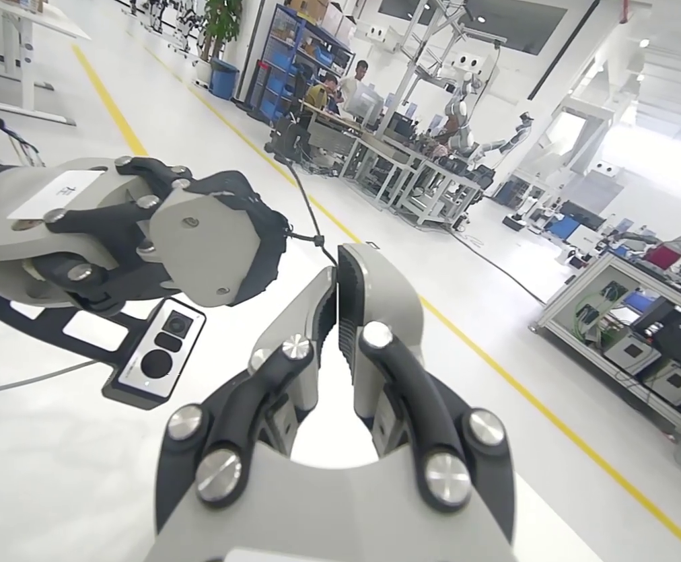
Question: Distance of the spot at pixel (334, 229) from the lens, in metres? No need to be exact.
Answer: 2.71m

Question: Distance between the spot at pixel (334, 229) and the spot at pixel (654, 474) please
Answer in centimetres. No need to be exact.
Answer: 267cm

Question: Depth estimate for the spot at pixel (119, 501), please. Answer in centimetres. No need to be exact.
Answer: 27cm

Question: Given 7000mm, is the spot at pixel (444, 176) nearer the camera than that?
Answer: yes

